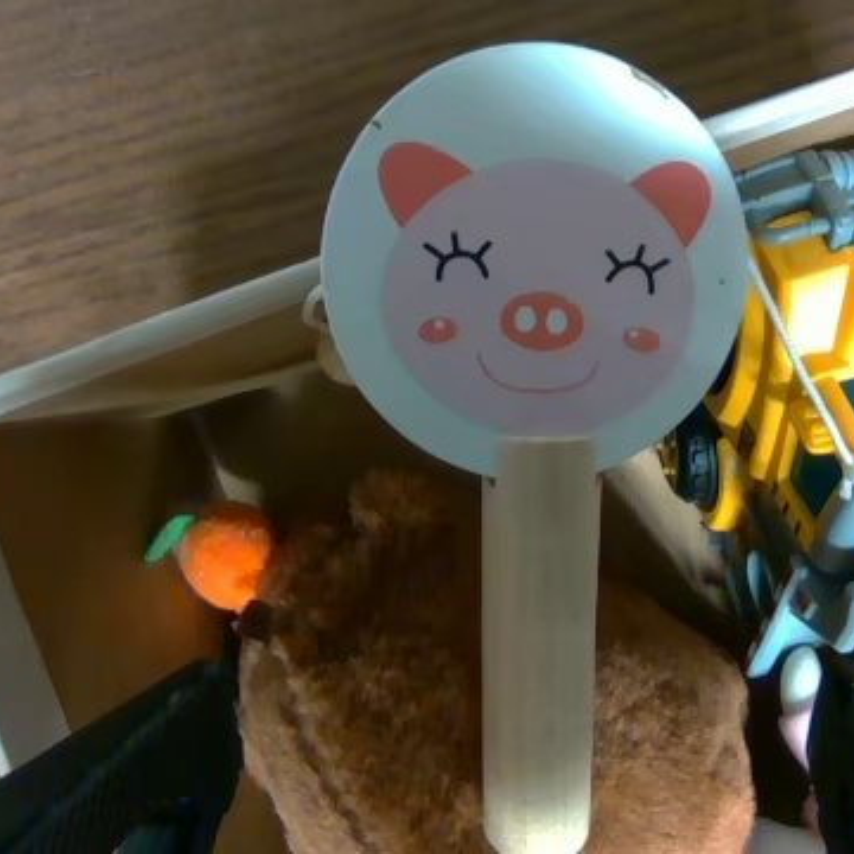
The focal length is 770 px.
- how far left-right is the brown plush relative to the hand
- left 0.025 m
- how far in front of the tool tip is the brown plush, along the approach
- 0.028 m
